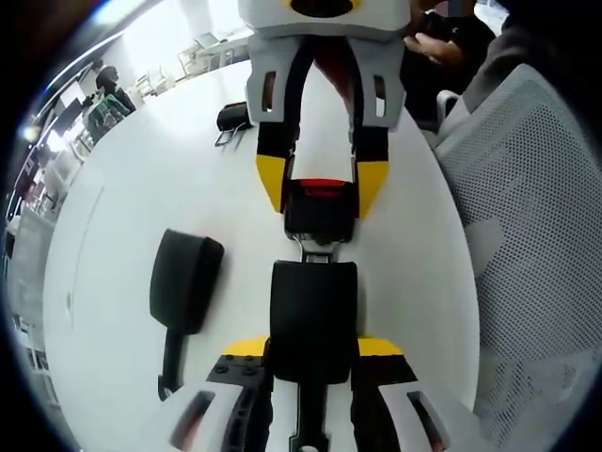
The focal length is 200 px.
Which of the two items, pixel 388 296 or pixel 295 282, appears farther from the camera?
pixel 388 296

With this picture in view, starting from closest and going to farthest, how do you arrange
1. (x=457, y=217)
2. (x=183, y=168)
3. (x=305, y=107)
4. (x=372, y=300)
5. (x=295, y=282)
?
1. (x=295, y=282)
2. (x=372, y=300)
3. (x=457, y=217)
4. (x=183, y=168)
5. (x=305, y=107)

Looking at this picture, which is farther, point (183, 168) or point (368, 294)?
point (183, 168)

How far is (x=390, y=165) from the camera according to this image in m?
0.175

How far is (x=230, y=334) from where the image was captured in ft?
0.412

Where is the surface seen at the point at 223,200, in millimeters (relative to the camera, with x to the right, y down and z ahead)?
(-80, -37, 168)

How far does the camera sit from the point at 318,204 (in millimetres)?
135

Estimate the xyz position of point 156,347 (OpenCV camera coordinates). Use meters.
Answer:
(-0.137, 0.096, 0.119)

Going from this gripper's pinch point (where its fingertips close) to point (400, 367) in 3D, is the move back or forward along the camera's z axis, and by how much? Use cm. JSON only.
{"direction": "back", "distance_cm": 5.1}

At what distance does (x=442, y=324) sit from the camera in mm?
119

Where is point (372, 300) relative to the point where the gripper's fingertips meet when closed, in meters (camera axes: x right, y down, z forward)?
(0.040, -0.016, 0.015)

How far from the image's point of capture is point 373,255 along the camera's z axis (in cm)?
14.3

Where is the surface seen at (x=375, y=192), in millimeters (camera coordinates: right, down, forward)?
(44, -32, 126)

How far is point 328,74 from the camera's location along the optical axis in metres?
0.106

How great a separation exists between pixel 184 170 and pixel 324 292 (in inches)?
8.14

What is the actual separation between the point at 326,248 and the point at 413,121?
0.216m

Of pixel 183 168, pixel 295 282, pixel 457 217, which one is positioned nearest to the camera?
pixel 295 282

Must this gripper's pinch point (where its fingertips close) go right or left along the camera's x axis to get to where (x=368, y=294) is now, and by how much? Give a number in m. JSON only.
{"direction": "right", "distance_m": 0.037}

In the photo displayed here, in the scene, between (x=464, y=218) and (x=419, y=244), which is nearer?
(x=419, y=244)

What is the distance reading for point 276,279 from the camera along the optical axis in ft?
0.347

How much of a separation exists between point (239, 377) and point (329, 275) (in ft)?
0.220

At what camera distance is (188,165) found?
0.630ft

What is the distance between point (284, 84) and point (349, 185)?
0.083 metres

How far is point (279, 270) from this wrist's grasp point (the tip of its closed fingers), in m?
0.047

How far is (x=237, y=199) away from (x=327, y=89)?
8.75 inches

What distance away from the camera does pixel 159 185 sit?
7.27 inches

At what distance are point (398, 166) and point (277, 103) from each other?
0.427 ft
